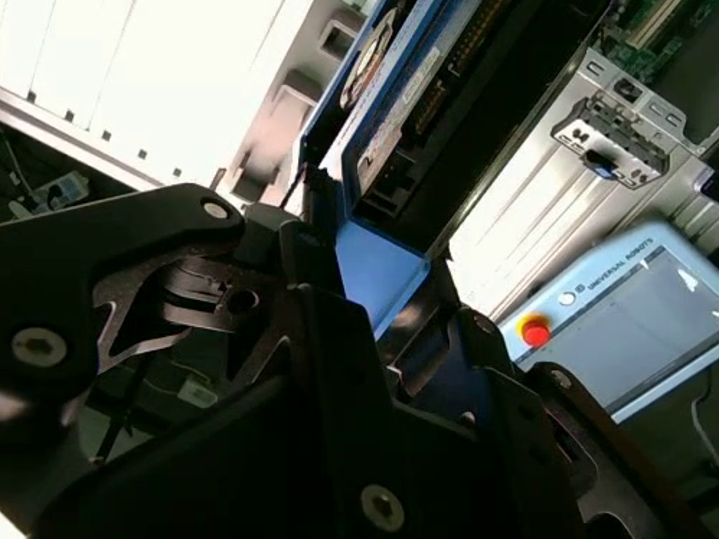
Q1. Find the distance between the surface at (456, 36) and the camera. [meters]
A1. About 0.124 m.

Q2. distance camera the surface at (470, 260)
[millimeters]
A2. About 651 mm.

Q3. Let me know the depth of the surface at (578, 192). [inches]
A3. About 23.9 in.

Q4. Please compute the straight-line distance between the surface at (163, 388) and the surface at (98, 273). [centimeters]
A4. About 191.4 cm.

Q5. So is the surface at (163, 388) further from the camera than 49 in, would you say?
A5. Yes.

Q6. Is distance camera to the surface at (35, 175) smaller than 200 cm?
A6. Yes.

